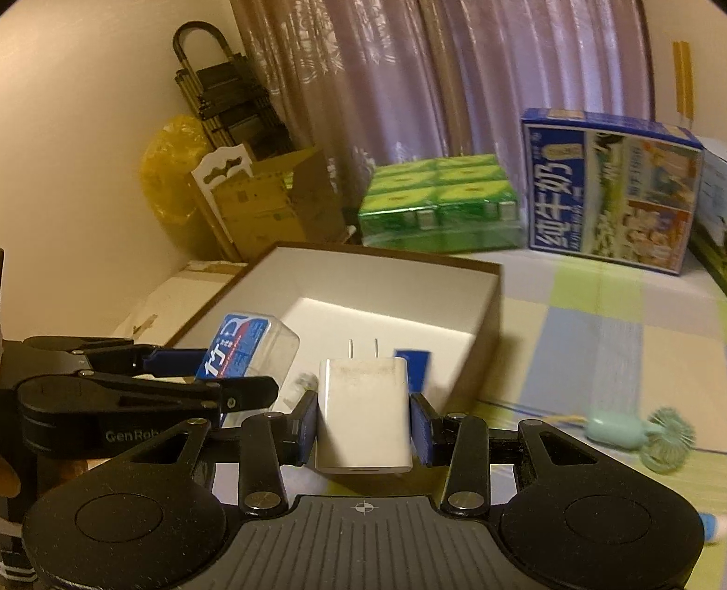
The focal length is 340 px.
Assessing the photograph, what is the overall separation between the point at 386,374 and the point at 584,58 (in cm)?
142.4

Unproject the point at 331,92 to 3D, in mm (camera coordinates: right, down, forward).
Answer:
(-159, -1019, 1532)

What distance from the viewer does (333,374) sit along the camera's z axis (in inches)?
5.48

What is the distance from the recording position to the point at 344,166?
5.930 feet

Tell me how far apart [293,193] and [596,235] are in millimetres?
944

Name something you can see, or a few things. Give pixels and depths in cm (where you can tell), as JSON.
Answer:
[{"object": "desk", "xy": [620, 329], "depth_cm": 36.8}, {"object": "white charger plug", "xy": [363, 411], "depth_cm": 12.9}, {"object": "cardboard box", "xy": [490, 320]}, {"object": "mint-green handheld fan", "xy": [644, 437], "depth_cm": 23.7}, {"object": "floss pick box", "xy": [246, 351], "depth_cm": 19.6}]

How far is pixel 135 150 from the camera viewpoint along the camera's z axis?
124.9cm

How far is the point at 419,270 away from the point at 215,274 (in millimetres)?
1220

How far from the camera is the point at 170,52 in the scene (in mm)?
1237

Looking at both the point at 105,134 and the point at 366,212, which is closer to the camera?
the point at 366,212

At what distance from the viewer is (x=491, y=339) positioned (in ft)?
1.18

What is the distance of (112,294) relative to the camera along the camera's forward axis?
1.30 metres

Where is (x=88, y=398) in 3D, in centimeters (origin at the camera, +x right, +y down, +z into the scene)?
(-10.2, 3.6, 9.4)

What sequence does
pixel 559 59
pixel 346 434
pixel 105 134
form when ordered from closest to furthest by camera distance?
pixel 346 434, pixel 559 59, pixel 105 134

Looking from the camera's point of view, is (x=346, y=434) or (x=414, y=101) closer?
(x=346, y=434)

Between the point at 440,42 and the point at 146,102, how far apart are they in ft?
4.34

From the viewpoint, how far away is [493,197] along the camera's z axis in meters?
0.51

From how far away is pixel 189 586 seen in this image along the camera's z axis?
31 mm
